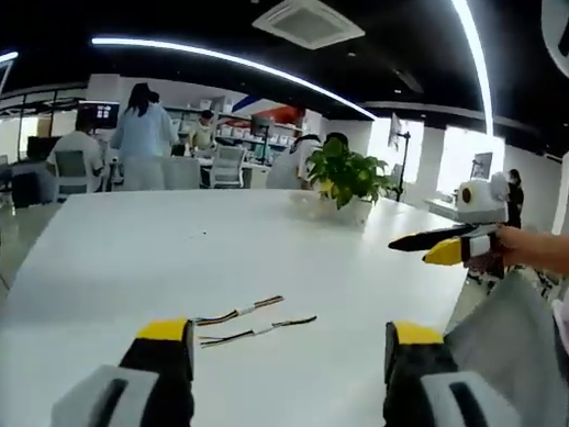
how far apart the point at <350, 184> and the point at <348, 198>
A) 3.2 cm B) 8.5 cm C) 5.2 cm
C
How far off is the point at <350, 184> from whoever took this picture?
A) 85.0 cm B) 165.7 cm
A
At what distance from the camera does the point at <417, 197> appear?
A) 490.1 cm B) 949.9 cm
A
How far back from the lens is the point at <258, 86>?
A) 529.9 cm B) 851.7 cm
A
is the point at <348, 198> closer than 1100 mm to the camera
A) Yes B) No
A
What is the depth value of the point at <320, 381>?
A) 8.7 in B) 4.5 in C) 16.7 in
A
